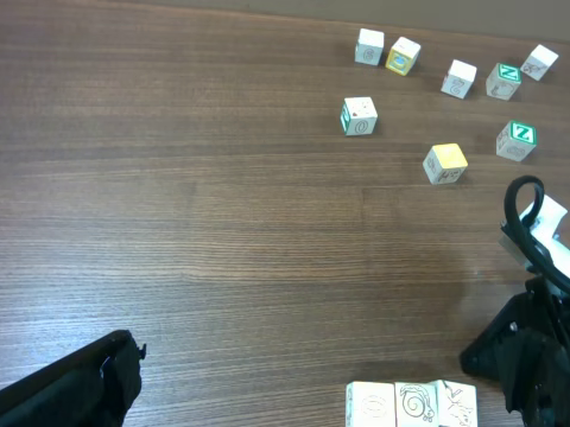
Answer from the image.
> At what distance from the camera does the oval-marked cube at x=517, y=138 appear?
42 centimetres
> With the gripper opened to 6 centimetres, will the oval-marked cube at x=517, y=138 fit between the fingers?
yes
